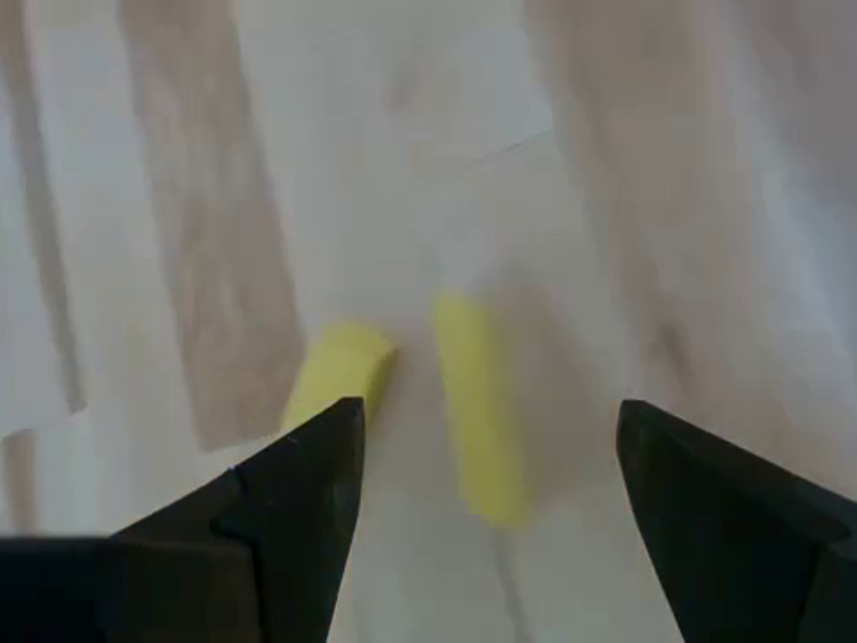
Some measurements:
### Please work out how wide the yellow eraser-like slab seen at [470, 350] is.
0.7 in.

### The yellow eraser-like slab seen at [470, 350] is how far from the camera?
6.0 in.

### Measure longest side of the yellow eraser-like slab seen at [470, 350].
2.4 in.

